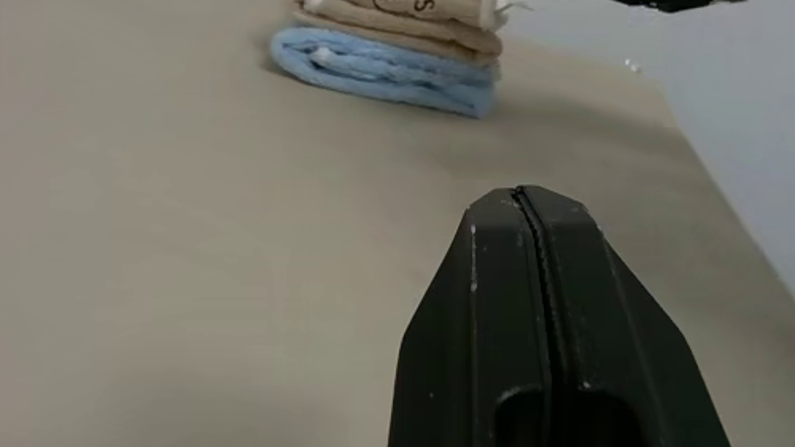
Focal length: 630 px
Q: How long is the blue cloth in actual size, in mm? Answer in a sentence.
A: The span of the blue cloth along its longest direction is 152 mm.
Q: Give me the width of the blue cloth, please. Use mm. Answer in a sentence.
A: The physical width of the blue cloth comes out to 36 mm.
